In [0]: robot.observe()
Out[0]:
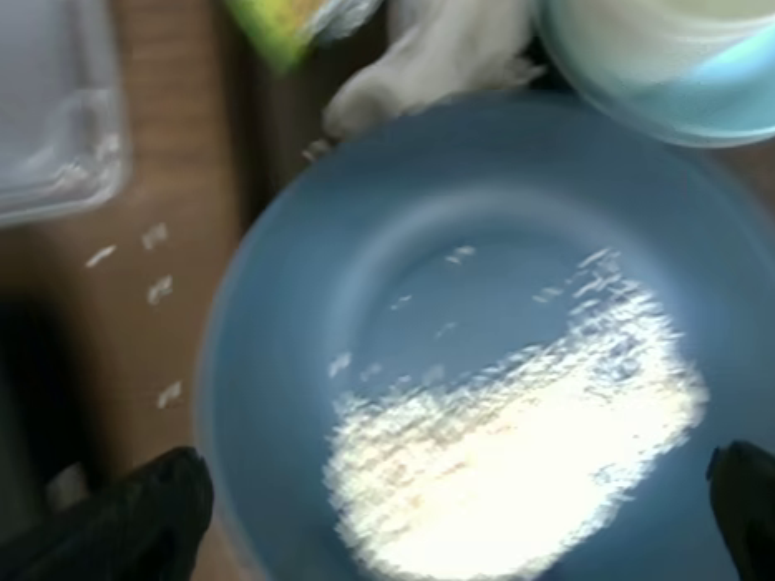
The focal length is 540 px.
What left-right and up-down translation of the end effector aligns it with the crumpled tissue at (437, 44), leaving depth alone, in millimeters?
Jog 5 mm left and 65 mm up.

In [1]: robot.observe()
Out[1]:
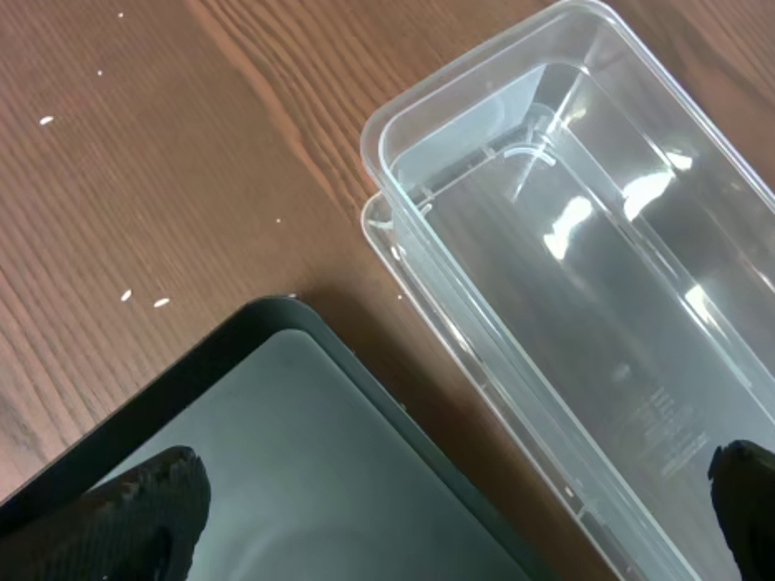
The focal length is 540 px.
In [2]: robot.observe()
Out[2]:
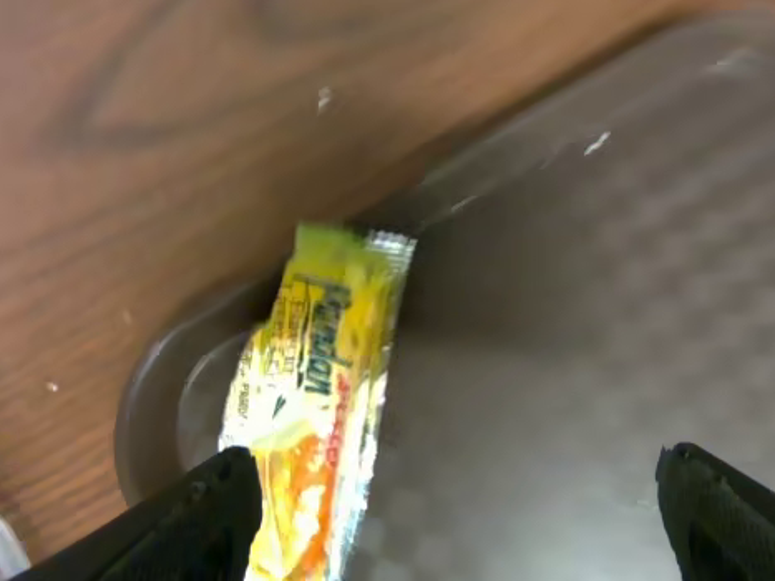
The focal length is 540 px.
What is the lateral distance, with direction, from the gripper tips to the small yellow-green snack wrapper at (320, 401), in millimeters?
Around 45 mm left.

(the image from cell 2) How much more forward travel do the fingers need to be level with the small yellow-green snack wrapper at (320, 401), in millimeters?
That'd be 75 mm.

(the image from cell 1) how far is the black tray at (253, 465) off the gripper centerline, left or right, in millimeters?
For the black tray at (253, 465): 101 mm left.

